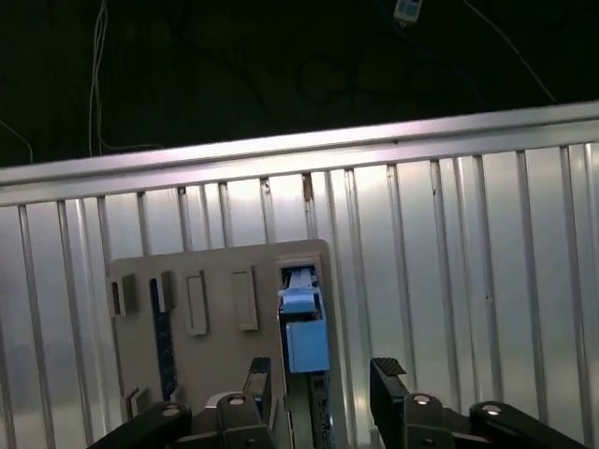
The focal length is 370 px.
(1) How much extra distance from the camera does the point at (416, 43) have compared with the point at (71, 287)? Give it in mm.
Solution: The point at (416, 43) sits 792mm further back.
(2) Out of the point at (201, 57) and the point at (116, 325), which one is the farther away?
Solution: The point at (201, 57) is deeper.
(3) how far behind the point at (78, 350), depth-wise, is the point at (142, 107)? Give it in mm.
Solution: The gap is 837mm.
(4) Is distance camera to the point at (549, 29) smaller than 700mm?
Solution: No.
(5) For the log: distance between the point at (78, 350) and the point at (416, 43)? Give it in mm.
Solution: Roughly 1211mm in a straight line.
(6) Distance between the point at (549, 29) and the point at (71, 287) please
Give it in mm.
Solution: About 1445mm, straight-line.
